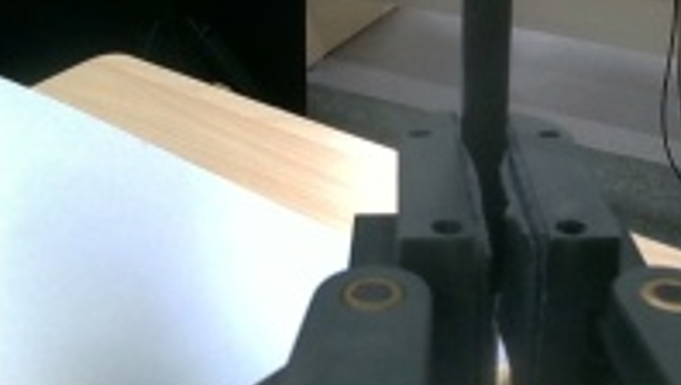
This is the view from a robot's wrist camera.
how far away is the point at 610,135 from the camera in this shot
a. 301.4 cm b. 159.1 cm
b.

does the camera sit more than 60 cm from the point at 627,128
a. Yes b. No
a.

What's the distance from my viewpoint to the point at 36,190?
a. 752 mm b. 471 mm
b.

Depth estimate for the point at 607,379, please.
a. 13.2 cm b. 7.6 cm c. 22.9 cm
b.

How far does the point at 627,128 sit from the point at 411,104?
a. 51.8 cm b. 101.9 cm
a.

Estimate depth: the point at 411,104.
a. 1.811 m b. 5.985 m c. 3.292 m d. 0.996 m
a.

